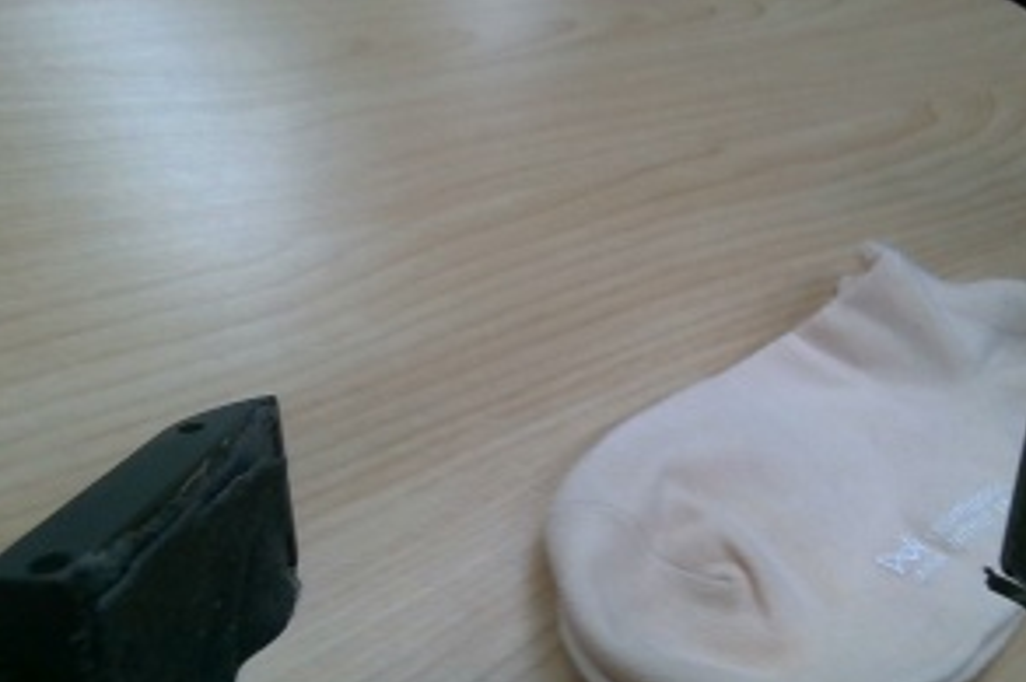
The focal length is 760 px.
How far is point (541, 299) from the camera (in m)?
0.198
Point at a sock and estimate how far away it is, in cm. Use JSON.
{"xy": [775, 529], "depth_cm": 15.4}
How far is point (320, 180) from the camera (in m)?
0.210
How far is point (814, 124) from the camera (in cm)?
30.4
